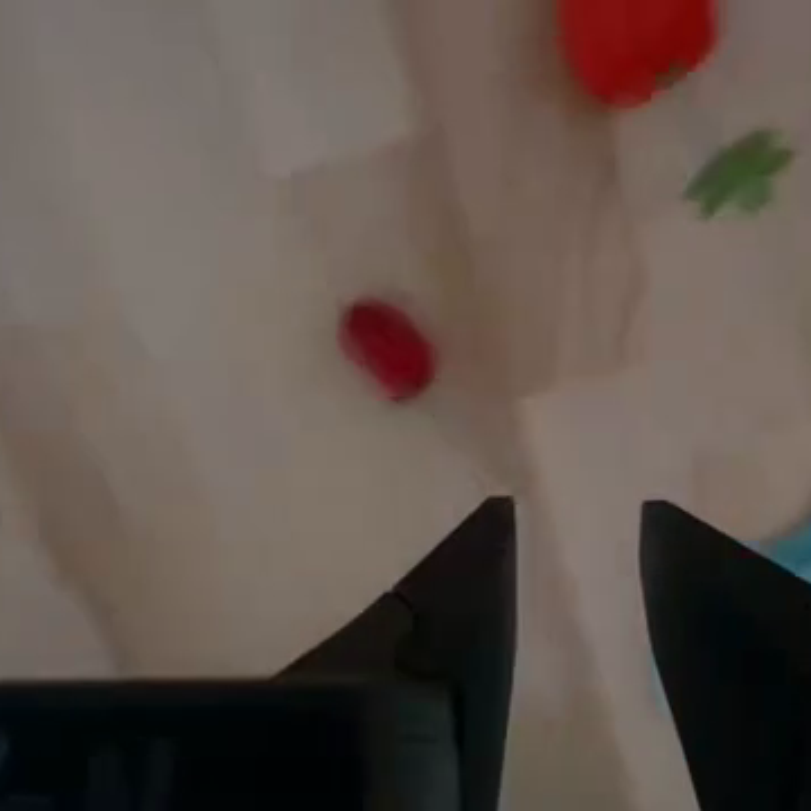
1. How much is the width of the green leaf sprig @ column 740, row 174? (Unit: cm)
2.1 cm.
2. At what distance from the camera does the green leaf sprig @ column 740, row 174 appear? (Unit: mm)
210 mm.
